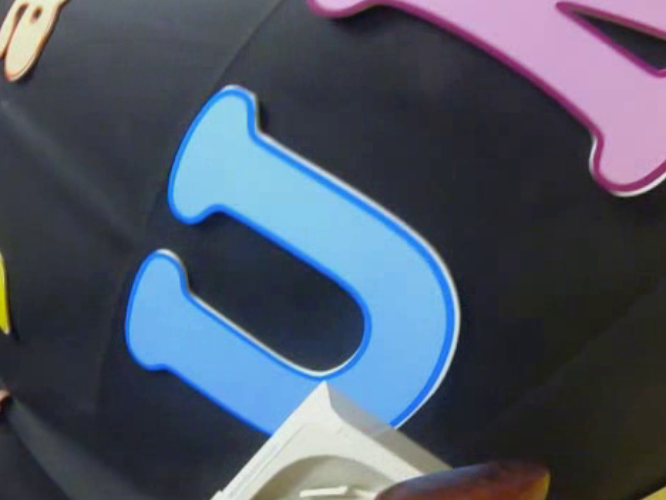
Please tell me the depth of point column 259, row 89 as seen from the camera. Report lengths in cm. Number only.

33.8

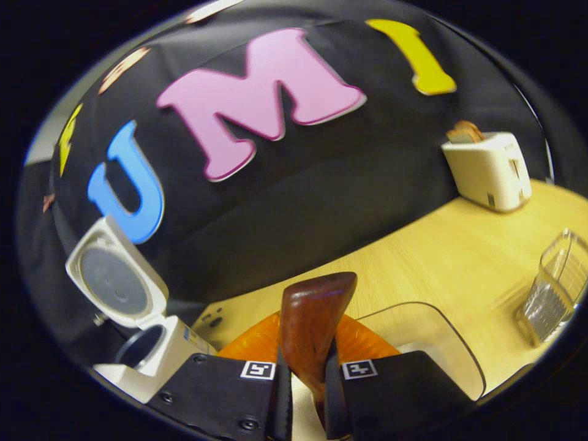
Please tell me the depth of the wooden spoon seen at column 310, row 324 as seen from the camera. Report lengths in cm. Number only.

7.0

